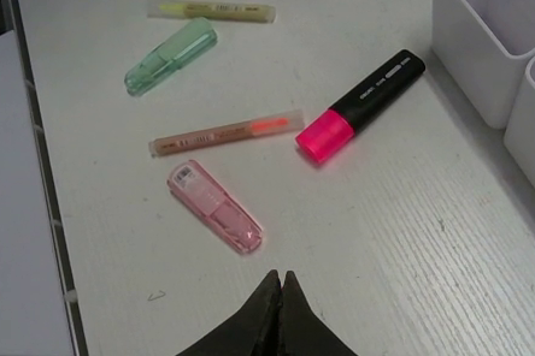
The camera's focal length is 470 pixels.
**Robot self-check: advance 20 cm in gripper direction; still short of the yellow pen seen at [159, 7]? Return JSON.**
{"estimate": true}

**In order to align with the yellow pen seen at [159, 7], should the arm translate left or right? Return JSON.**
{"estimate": "left"}

